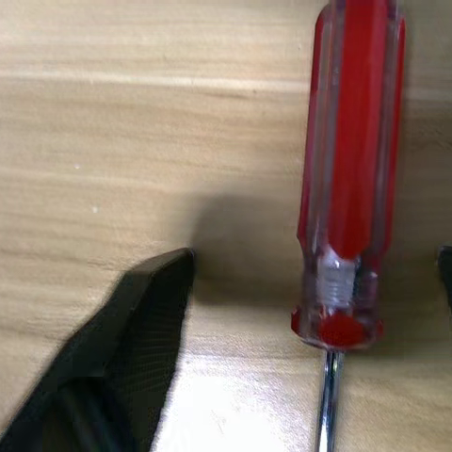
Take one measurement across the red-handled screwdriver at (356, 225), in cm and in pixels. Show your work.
True size ≈ 2.3 cm
Opposite edges: (299, 221), (391, 228)
Size in pixels = √((391 - 299)² + (228 - 221)²) = 92 px
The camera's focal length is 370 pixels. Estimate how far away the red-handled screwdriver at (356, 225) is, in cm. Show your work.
Distance from the camera = focal length × true size / size in pixels = 370 × 2.3 / 92 = 9.2 cm
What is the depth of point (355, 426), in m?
0.100
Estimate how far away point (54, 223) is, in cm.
10.9
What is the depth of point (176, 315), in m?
0.086
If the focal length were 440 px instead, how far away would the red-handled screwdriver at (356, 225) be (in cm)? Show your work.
Distance from the camera = focal length × true size / size in pixels = 440 × 2.3 / 92 = 11.0 cm
